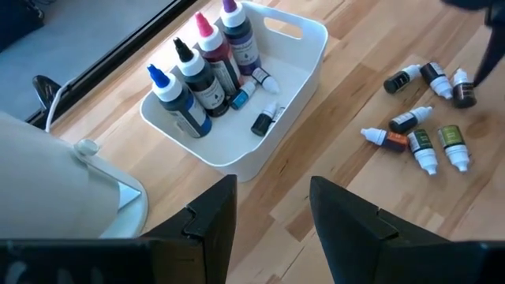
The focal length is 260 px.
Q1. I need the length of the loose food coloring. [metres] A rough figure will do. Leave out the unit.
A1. 0.05

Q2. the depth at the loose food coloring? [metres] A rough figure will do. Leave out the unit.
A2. 0.27

